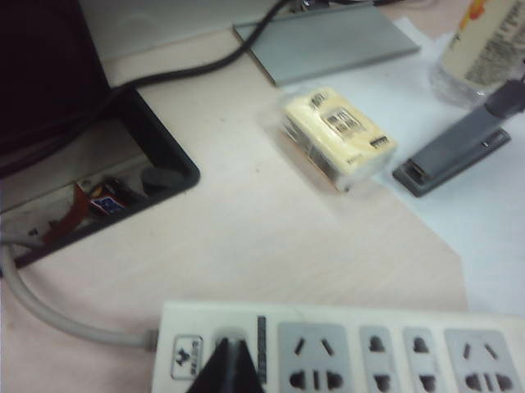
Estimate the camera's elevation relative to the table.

217 mm

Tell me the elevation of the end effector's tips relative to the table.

117 mm

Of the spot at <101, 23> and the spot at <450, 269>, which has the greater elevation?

the spot at <101, 23>

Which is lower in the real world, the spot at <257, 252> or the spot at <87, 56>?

the spot at <257, 252>

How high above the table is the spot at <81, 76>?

23 mm

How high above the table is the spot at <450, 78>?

19 mm

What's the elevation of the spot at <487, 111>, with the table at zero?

47 mm

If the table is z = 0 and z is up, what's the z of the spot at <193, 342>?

35 mm

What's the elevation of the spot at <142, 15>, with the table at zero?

29 mm

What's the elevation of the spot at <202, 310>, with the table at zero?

35 mm

